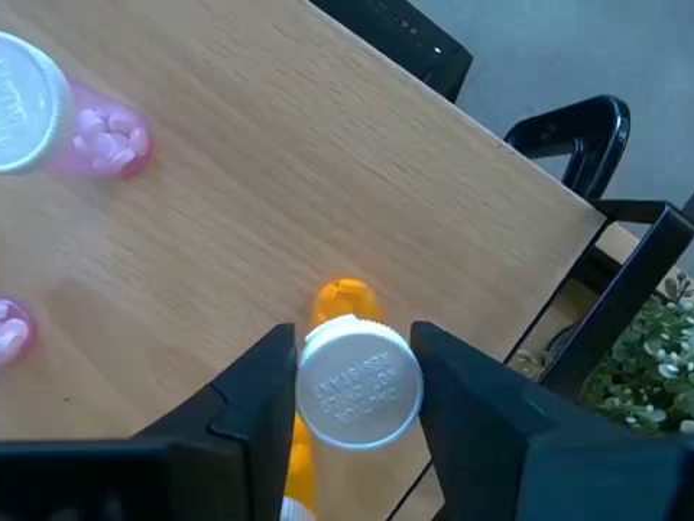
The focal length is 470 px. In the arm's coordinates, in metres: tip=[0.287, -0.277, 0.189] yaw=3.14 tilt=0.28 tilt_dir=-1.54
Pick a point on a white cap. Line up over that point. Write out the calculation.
White cap: pixel (359, 374)
Where the gripper would land: (361, 341)
Offset right in the image ≈ -0.001 m
Offset up in the image ≈ -0.003 m
Image right, in the arm's axes = (cos(yaw), sin(yaw)) = (cos(3.14), sin(3.14)) = (-1.000, 0.002)
Image up, in the arm's axes = (-sin(yaw), cos(yaw)) = (-0.002, -1.000)
Move = offset right × image right + offset up × image up = -0.001 × (-1.000, 0.002) + (-0.003) × (-0.002, -1.000) = (0.001, 0.003) m
Target = tip + move = (0.287, -0.277) + (0.001, 0.003) = (0.288, -0.274) m
Distance to move = √(0.001² + 0.003²) = 0.003 m
Lined up already (within 0.02 m)? 0.003 < 0.02, so yes
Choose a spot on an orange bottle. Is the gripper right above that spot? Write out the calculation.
Orange bottle: pixel (346, 297)
Where the gripper would land: (361, 341)
Offset right in the image ≈ -0.001 m
Offset up in the image ≈ 0.003 m
Image right, in the arm's axes = (cos(yaw), sin(yaw)) = (cos(3.14), sin(3.14)) = (-1.000, 0.002)
Image up, in the arm's axes = (-sin(yaw), cos(yaw)) = (-0.002, -1.000)
Move = offset right × image right + offset up × image up = -0.001 × (-1.000, 0.002) + 0.003 × (-0.002, -1.000) = (0.001, -0.003) m
Target = tip + move = (0.287, -0.277) + (0.001, -0.003) = (0.288, -0.280) m
Distance to move = √(0.001² + (-0.003)²) = 0.003 m
Lined up (within 0.02 m)? 0.003 < 0.02, so yes
